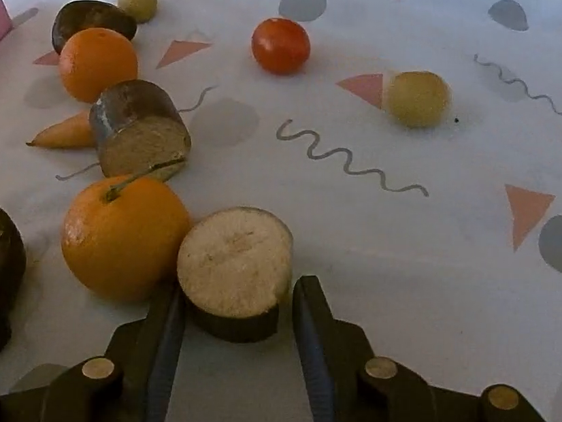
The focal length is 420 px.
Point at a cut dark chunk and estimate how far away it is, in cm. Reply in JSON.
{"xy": [235, 271], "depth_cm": 11.1}
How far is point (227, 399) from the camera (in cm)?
10.6
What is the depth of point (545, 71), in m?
0.19
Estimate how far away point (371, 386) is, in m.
0.07
